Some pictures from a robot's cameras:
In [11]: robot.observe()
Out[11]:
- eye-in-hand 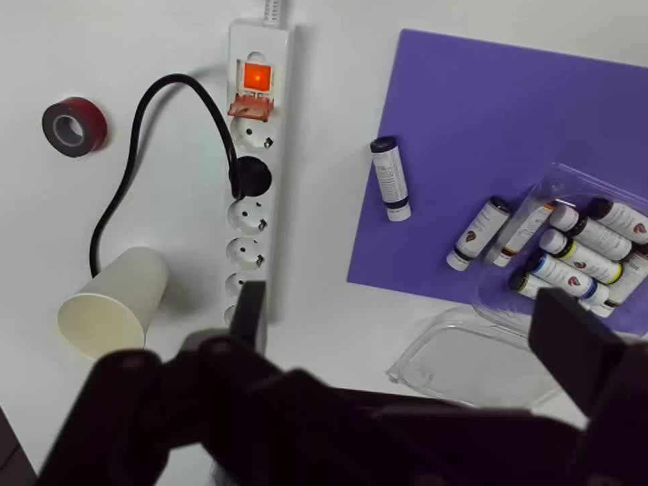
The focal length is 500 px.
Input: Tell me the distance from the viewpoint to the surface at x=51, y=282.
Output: The surface at x=51, y=282 sits about 23.0 in away.
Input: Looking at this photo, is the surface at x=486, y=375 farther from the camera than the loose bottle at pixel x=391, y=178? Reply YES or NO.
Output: YES
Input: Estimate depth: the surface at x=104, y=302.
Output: The surface at x=104, y=302 sits about 17.8 in away.
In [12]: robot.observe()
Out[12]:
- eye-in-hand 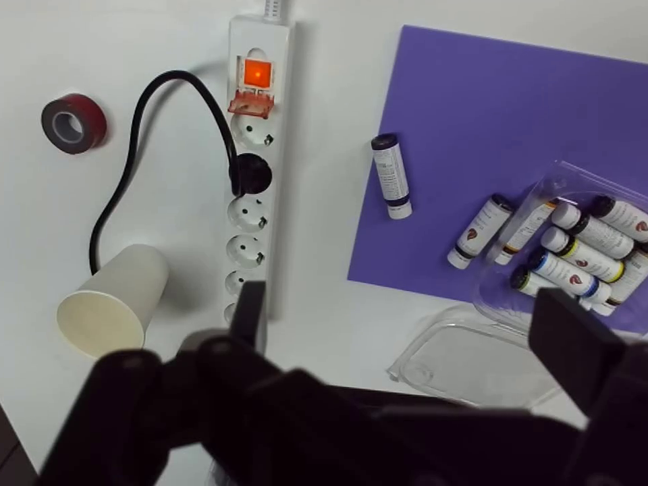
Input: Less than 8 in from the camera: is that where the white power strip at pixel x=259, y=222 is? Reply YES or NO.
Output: NO
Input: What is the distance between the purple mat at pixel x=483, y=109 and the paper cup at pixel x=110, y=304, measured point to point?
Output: Roughly 14.9 in.
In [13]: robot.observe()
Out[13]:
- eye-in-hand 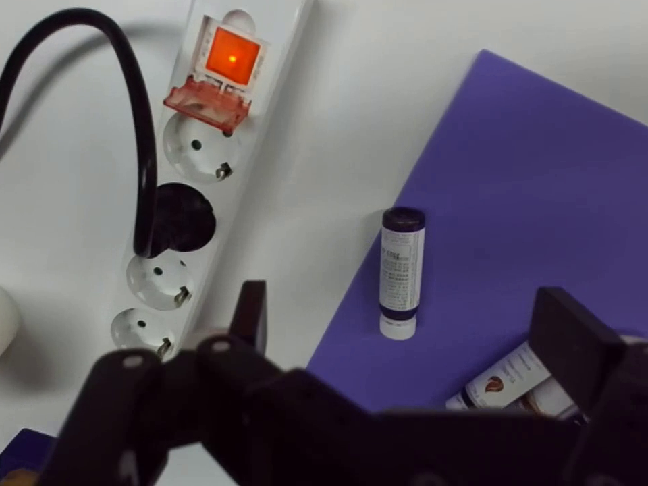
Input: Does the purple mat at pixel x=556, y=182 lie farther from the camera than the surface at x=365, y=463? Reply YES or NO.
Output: YES
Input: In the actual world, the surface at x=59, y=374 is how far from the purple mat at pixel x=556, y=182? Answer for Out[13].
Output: 14.4 in or so.
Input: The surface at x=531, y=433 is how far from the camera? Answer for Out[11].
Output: The surface at x=531, y=433 sits about 3.6 in away.
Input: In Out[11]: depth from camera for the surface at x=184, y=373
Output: Somewhere near 4.4 in.
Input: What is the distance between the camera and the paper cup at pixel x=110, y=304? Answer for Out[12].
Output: 17.8 in from the camera.
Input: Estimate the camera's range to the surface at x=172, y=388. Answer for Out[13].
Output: About 4.3 in.
